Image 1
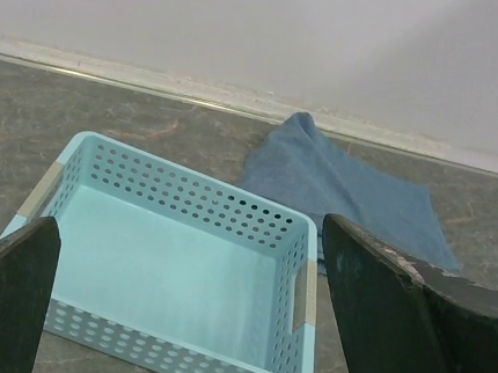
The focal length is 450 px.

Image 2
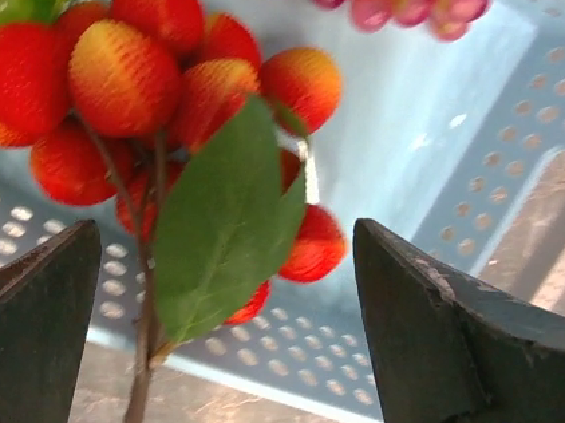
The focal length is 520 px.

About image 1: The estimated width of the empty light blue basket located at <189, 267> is 30 centimeters.
